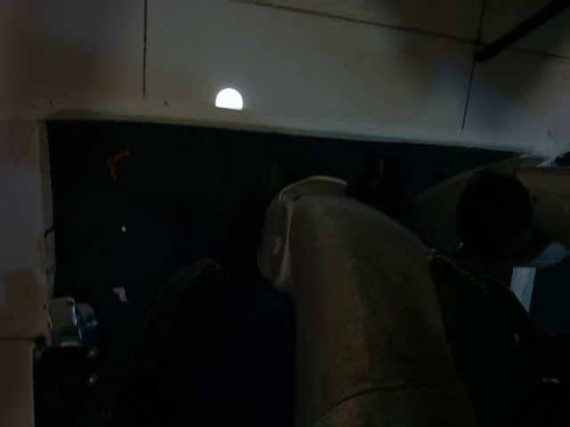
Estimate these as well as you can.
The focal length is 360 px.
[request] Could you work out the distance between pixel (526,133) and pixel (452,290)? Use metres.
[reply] The segment joining pixel (526,133) and pixel (452,290) has a length of 0.893 meters.
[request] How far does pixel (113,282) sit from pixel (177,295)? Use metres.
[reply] The Euclidean distance from pixel (177,295) to pixel (113,282) measures 0.601 meters.
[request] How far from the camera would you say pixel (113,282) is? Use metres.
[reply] The distance between the lens and pixel (113,282) is 0.612 meters.
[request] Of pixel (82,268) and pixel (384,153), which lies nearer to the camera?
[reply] Of pixel (384,153) and pixel (82,268), the one nearer the lens is pixel (82,268).
